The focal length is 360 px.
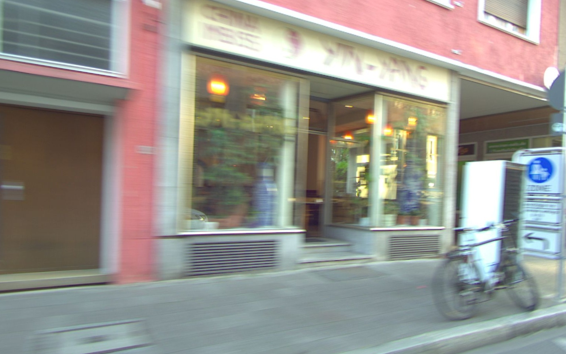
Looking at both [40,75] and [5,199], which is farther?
[5,199]

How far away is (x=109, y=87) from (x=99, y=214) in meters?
1.65

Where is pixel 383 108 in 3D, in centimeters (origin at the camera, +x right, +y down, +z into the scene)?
(233, -151, 862)

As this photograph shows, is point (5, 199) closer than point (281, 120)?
Yes

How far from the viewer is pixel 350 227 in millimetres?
7218

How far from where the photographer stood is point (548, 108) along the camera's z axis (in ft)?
35.7

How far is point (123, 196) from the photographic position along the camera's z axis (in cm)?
456

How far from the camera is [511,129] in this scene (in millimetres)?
13908

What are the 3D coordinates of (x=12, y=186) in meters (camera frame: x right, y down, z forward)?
(-3.31, 0.11, 4.22)

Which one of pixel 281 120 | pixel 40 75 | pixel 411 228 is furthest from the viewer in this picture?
pixel 411 228

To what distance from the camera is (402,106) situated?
7430 mm

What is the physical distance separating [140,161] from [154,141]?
1.06 ft

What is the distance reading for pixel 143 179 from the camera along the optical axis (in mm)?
4768

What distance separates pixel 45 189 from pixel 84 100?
119 cm

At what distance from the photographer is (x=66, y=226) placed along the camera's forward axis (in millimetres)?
4553

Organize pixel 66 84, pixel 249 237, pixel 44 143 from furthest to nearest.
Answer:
1. pixel 249 237
2. pixel 44 143
3. pixel 66 84

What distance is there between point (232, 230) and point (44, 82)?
3033 mm

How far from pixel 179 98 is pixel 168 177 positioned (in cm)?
107

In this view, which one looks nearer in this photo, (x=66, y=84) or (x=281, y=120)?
(x=66, y=84)

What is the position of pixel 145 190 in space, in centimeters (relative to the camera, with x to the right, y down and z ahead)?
(-188, 18, 478)

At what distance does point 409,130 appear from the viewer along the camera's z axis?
768 centimetres

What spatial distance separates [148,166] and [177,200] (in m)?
0.61

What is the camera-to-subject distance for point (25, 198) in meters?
4.29
